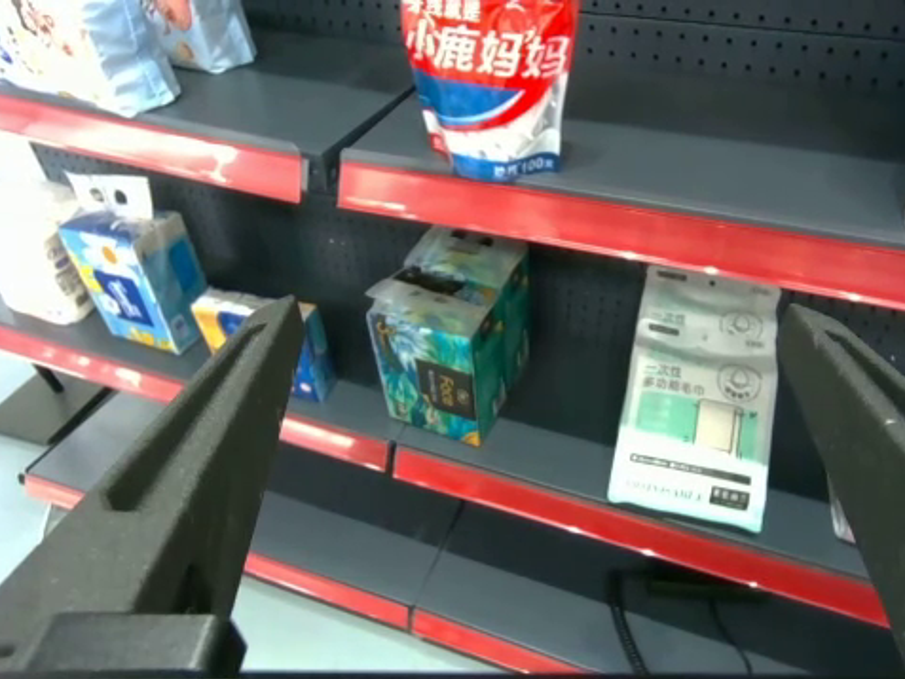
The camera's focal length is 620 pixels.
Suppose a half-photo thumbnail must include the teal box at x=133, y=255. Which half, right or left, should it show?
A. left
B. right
A
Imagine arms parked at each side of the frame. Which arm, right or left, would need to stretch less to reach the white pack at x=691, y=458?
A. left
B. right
B
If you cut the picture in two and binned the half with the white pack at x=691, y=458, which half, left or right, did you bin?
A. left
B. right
B
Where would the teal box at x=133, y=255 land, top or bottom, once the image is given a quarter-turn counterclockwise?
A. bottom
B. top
A
